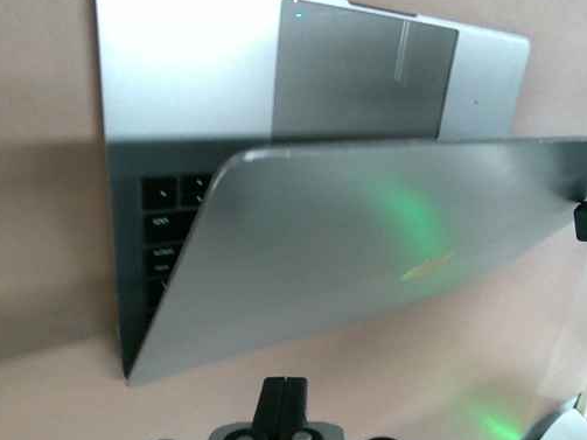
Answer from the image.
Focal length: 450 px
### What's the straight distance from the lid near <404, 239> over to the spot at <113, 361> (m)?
approximately 0.176 meters

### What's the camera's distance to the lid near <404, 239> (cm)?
approximately 25.4 centimeters

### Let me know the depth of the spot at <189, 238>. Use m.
approximately 0.167 meters

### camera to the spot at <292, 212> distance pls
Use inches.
approximately 7.1 inches

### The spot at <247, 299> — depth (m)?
approximately 0.231 meters

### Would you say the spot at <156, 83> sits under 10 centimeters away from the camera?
no

